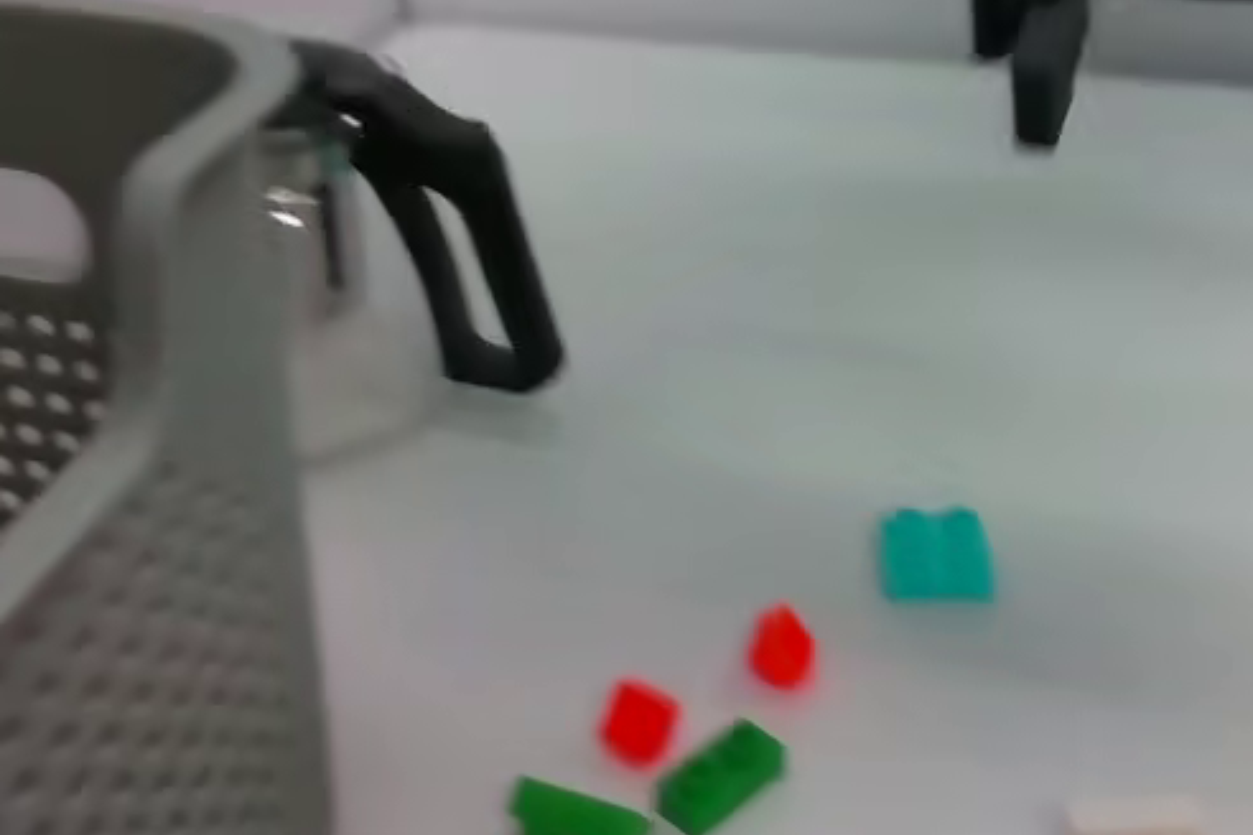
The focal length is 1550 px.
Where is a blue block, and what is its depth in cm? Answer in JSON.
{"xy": [930, 556], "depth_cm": 47.1}
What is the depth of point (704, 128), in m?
0.769
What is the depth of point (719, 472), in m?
0.516
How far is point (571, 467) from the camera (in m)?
0.516
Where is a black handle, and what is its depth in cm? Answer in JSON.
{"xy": [416, 148], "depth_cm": 47.1}
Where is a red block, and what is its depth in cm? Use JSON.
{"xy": [643, 714], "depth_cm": 40.0}
